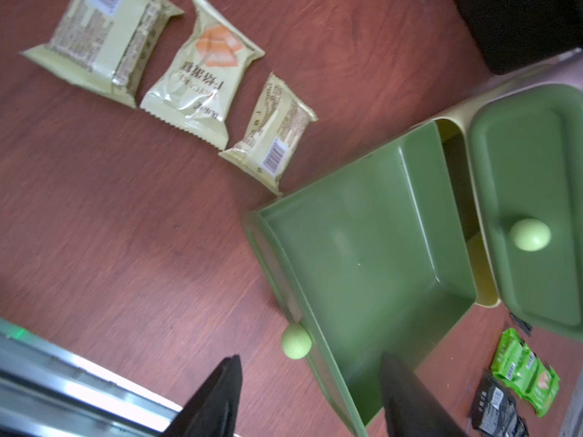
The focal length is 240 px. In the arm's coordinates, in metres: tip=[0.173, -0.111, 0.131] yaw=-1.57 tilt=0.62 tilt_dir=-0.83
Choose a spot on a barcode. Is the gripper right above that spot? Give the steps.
Barcode: at (278, 149)
Where the gripper would land: (243, 275)
Gap right in the picture ~ 0.025 m
Gap up in the picture ~ 0.097 m
Picture right, in the arm's axes = (cos(yaw), sin(yaw)) = (cos(-1.57), sin(-1.57)) = (0.001, -1.000)
Picture up, in the arm's axes = (-sin(yaw), cos(yaw)) = (1.000, 0.001)
Move = gap right * picture right + gap up * picture up = 0.025 * (0.001, -1.000) + 0.097 * (1.000, 0.001) = (0.097, -0.025) m
Goal = tip + move = (0.173, -0.111) + (0.097, -0.025) = (0.270, -0.136) m
Distance to move = sqrt(0.097**2 + (-0.025)**2) = 0.100 m
Lined up (within 0.02 m)? 0.100 >= 0.02, so no
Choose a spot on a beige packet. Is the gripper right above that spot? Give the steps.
Beige packet: at (282, 115)
Where the gripper would land: (243, 275)
Gap right in the picture ~ 0.029 m
Gap up in the picture ~ 0.122 m
Picture right, in the arm's axes = (cos(yaw), sin(yaw)) = (cos(-1.57), sin(-1.57)) = (0.001, -1.000)
Picture up, in the arm's axes = (-sin(yaw), cos(yaw)) = (1.000, 0.001)
Move = gap right * picture right + gap up * picture up = 0.029 * (0.001, -1.000) + 0.122 * (1.000, 0.001) = (0.122, -0.029) m
Goal = tip + move = (0.173, -0.111) + (0.122, -0.029) = (0.295, -0.140) m
Distance to move = sqrt(0.122**2 + (-0.029)**2) = 0.125 m
Lined up (within 0.02 m)? 0.125 >= 0.02, so no
